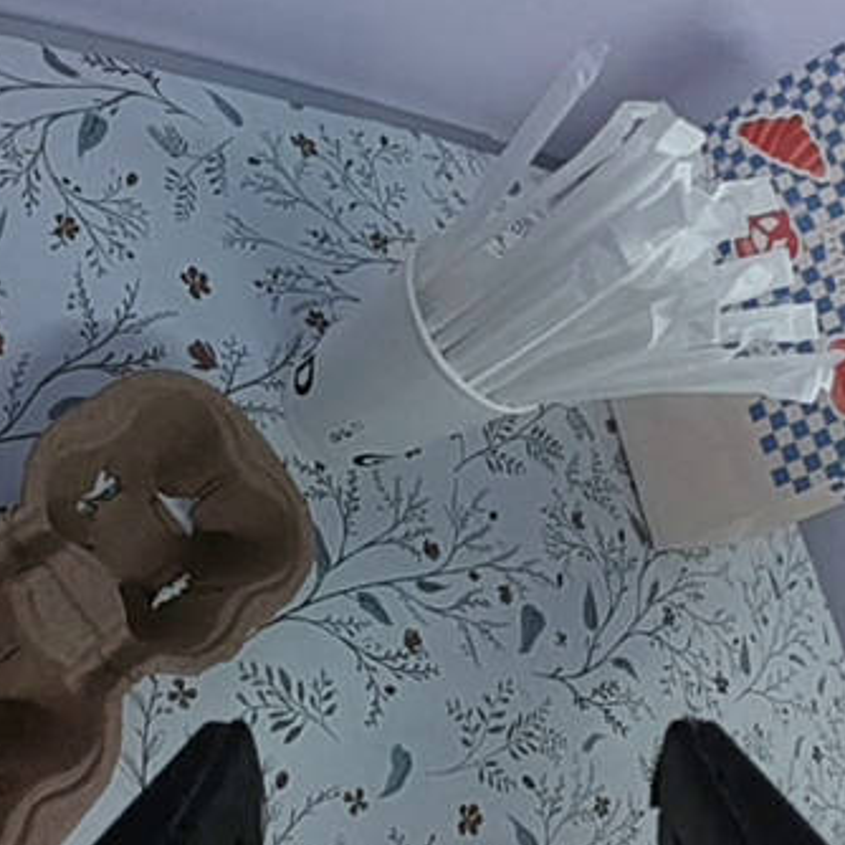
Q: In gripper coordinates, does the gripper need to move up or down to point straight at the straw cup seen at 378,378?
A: down
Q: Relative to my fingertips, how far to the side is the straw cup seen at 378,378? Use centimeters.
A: 3.5 centimeters to the left
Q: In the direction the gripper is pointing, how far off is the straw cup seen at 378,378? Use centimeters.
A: roughly 25.2 centimeters
